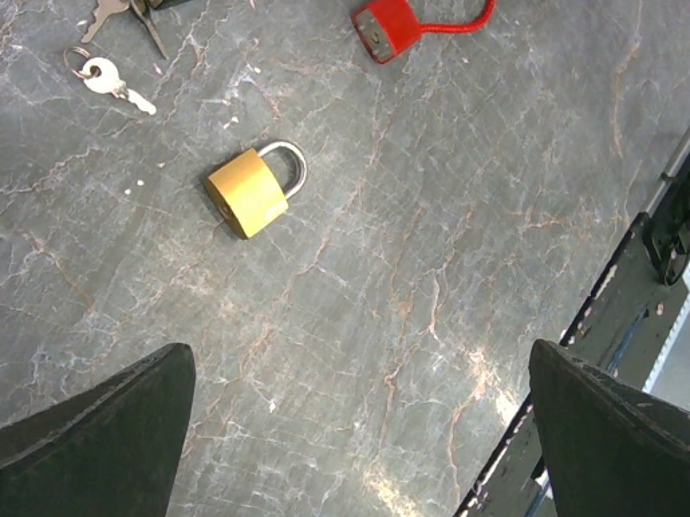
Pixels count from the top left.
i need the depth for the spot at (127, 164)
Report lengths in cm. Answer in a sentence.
In this image, the depth of the spot at (127, 164) is roughly 27.3 centimeters.

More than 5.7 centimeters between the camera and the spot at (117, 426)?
yes

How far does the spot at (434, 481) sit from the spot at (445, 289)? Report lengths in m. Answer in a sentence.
The spot at (445, 289) and the spot at (434, 481) sit about 0.127 meters from each other.

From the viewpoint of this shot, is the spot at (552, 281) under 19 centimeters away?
no

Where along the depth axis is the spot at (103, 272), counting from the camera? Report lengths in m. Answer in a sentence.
The spot at (103, 272) sits 0.265 meters from the camera.

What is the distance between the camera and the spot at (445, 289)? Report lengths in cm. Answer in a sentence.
The range from the camera to the spot at (445, 289) is 38.7 centimeters.

